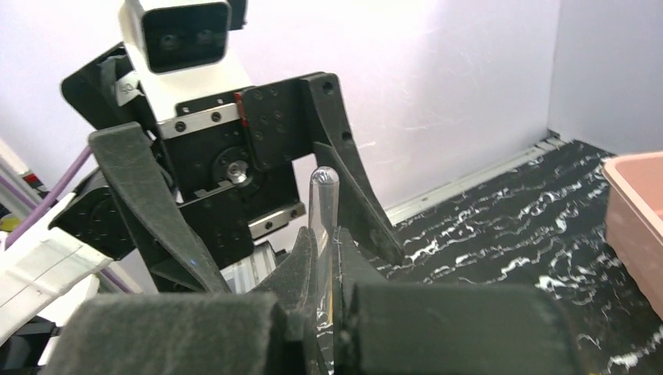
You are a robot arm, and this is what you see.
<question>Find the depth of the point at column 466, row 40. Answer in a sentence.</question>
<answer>I'd say 660 mm.</answer>
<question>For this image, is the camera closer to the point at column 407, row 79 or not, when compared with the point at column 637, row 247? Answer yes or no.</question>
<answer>No</answer>
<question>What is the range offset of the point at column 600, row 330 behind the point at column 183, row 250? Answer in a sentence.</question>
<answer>The point at column 600, row 330 is farther by 292 mm.</answer>
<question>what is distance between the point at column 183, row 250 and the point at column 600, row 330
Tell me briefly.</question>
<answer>Around 536 mm, point to point.</answer>
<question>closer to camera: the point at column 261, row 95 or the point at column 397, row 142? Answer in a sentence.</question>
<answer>The point at column 261, row 95 is in front.</answer>
